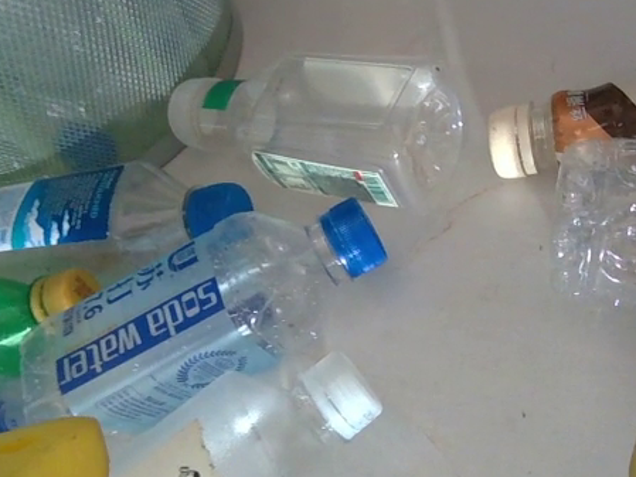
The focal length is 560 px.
Please tell me the depth of pixel (227, 40) as seen from the camera. Report lengths in cm. Digits only. 36.1
Range to pixel (322, 273) in cm? Digits only. 23.6
Identify whichever of pixel (397, 13) and pixel (43, 85) lies farther from the camera. pixel (397, 13)
Camera distance of pixel (216, 439) in cm? Digits only. 18.9
Is pixel (599, 154) more in the foreground than pixel (235, 351)? Answer yes or no. Yes
How far is pixel (216, 439) to pixel (322, 273) in cm? Digits only. 8.0
